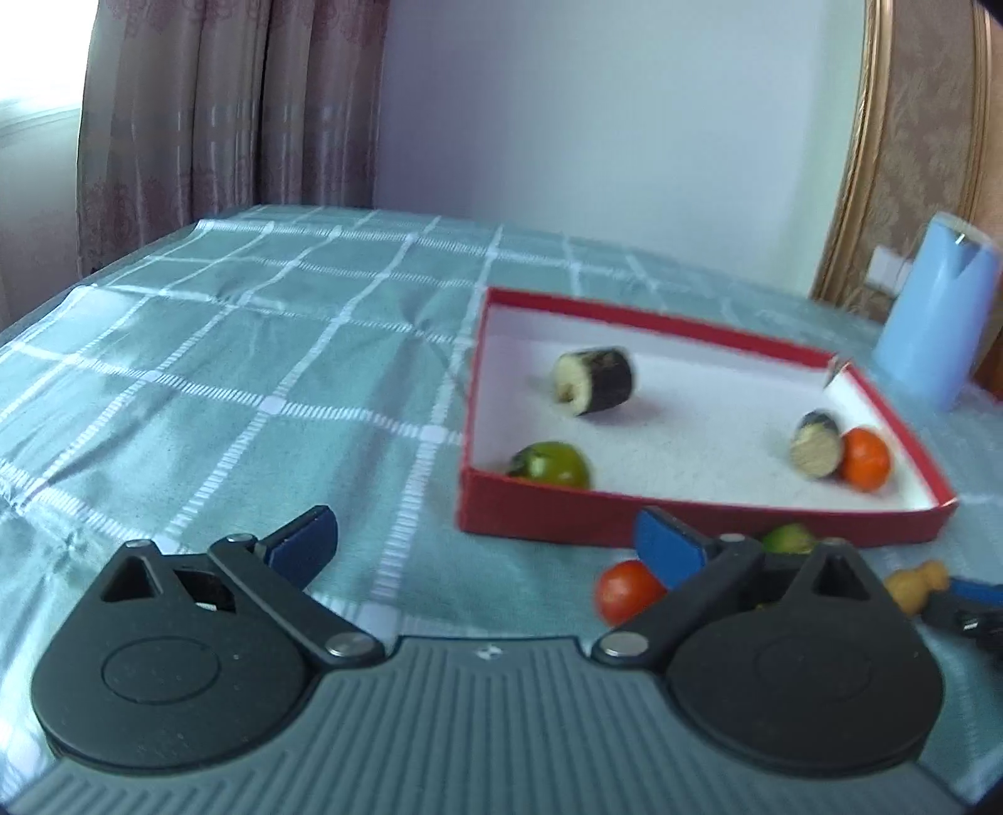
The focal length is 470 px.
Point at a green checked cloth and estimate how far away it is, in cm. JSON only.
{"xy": [269, 363], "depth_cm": 26.1}
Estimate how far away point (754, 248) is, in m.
0.99
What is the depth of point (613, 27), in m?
0.84
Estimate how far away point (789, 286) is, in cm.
99.4
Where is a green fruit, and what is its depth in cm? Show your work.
Location: (545, 462)
Edge pixels: (513, 456), (588, 468)
Apparent size = sqrt((588 - 513)^2 + (468 - 456)^2) = 76 px
Real size ≈ 3.0 cm
Depth = focal length * real size / apparent size = 470 * 3.0 / 76 = 18.6 cm
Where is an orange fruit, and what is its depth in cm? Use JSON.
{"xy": [865, 468], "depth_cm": 22.0}
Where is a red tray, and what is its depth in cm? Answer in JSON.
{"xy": [701, 434], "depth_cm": 25.9}
